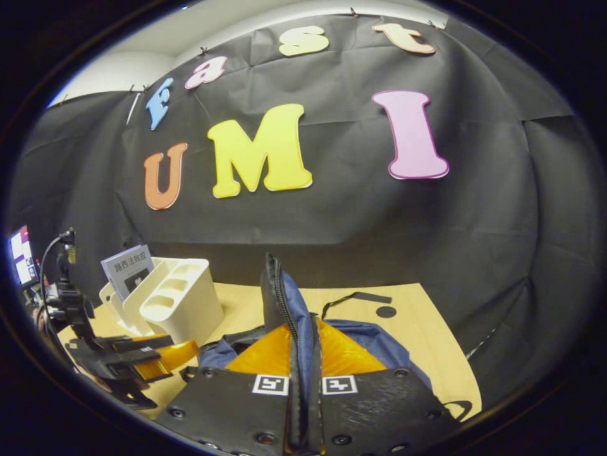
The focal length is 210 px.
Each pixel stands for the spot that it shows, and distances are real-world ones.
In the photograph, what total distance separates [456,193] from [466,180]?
0.182 feet

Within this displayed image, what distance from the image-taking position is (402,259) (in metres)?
0.560

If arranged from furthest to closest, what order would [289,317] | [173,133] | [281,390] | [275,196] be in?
[173,133] > [275,196] > [289,317] > [281,390]

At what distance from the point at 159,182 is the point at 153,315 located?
702mm

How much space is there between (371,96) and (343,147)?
0.215 meters

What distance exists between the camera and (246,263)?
67.0 cm

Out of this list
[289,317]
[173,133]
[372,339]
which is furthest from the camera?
[173,133]

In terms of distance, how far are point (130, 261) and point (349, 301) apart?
25.36 inches

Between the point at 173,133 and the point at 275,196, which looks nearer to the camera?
the point at 275,196

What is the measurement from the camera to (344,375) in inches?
2.66

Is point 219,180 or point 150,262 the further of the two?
point 219,180

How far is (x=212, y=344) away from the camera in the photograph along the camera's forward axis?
36.6 cm

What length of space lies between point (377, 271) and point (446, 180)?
362 mm

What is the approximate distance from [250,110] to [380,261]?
2.272 feet

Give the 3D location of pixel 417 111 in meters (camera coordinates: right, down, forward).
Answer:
(0.302, -0.363, 0.413)

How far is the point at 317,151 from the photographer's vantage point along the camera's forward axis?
543 millimetres

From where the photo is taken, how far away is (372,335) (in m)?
0.351

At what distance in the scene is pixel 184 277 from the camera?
431 millimetres

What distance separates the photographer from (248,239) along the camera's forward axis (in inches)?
25.38

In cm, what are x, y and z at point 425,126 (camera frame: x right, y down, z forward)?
(31.3, -31.0, 41.4)

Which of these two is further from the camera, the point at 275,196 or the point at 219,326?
the point at 275,196

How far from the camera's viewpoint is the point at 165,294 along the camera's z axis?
0.372m

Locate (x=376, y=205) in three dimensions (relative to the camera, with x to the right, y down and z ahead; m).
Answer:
(0.191, -0.070, 0.519)
